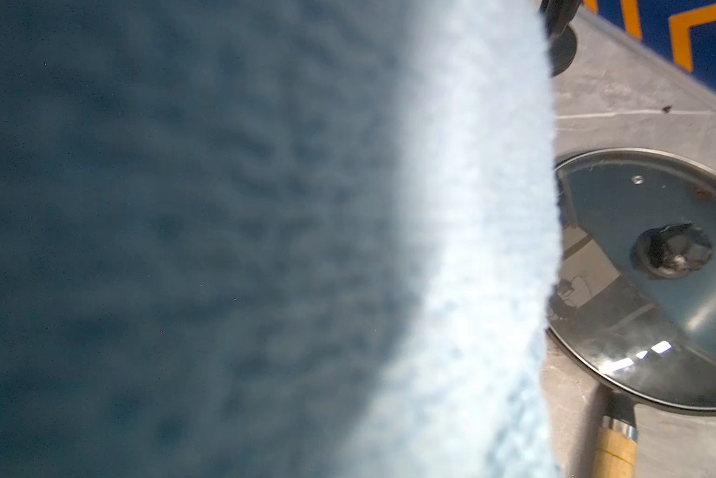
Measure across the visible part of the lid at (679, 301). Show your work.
True size ≈ 25.2 cm
Edge pixels: (674, 410), (687, 160)
Size in the image = √((687 − 674)² + (410 − 160)²) = 250 px
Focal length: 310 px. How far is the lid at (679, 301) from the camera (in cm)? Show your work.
Depth = focal length × true size ÷ size in the image = 310 × 25.2 ÷ 250 = 31.2 cm
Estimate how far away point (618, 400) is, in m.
0.279
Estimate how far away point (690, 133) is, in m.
0.376
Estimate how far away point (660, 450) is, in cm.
27.3
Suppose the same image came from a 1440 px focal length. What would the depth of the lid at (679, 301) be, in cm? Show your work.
Depth = focal length × true size ÷ size in the image = 1440 × 25.2 ÷ 250 = 145.2 cm
